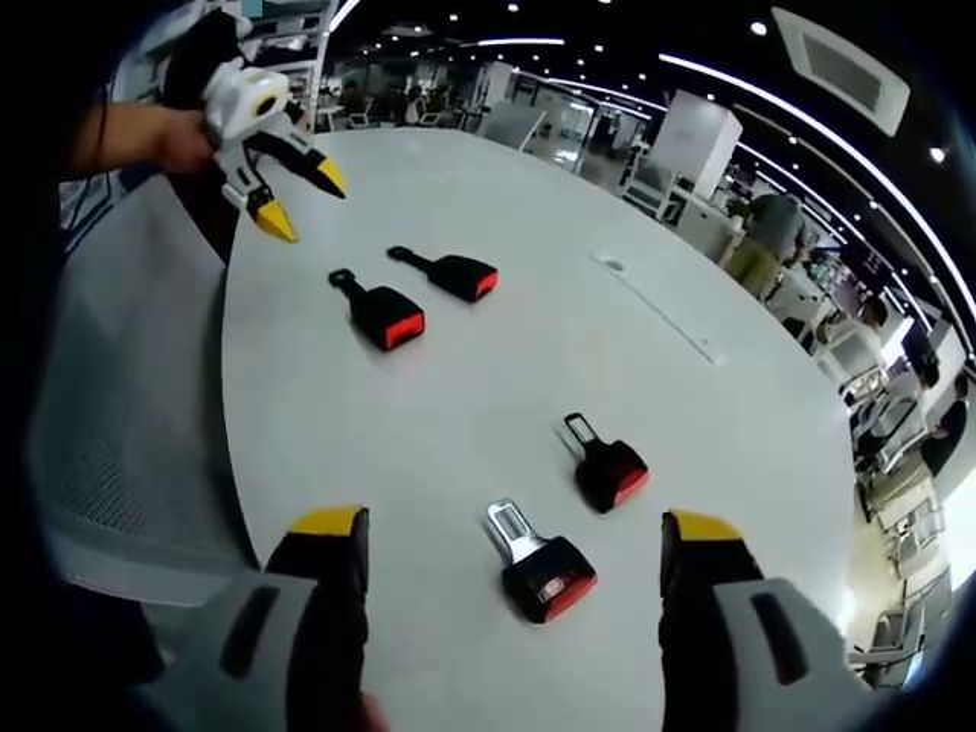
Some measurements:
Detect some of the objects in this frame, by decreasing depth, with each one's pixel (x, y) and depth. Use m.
- white pillar: [629, 124]; 4.010 m
- gray office chair: [648, 186]; 2.548 m
- gray office chair: [508, 124]; 1.460 m
- black seat belt buckle: [468, 279]; 0.352 m
- black seat belt buckle: [385, 316]; 0.277 m
- black seat belt buckle: [607, 476]; 0.227 m
- black seat belt buckle: [543, 578]; 0.165 m

